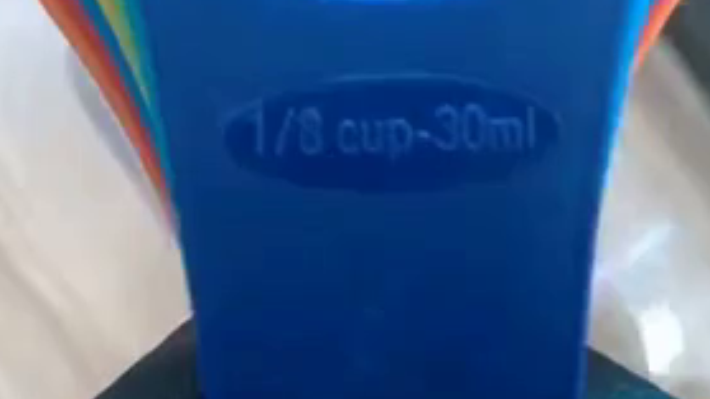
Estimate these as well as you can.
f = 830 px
shallower of the surface at (179, 21) and the surface at (133, 194): The surface at (179, 21).
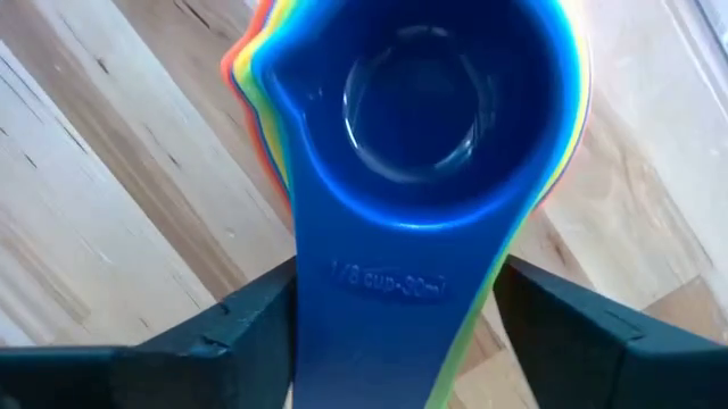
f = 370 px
shallower of the surface at (590, 327) and the surface at (687, 125): The surface at (590, 327).
